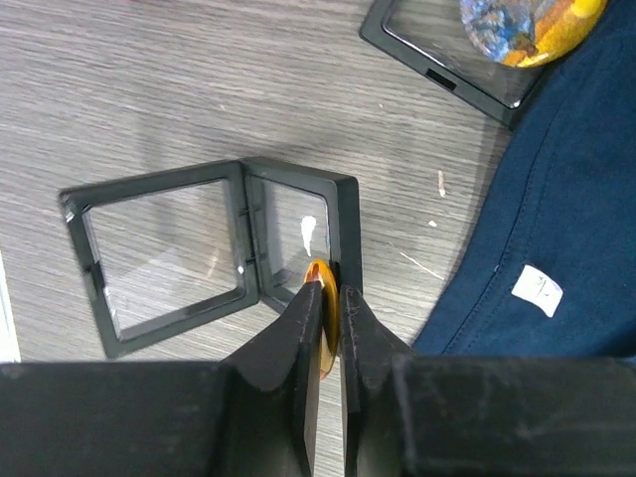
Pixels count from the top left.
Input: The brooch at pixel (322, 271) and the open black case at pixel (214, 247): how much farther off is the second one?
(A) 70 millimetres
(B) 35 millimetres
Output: A
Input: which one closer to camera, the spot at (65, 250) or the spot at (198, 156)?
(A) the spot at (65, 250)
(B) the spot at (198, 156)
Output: B
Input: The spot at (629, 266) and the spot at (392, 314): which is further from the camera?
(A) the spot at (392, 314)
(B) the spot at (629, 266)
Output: A
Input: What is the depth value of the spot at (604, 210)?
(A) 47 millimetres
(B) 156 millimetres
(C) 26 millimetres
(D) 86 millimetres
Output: B
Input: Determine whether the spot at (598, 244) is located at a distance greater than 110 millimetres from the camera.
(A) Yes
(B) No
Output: A
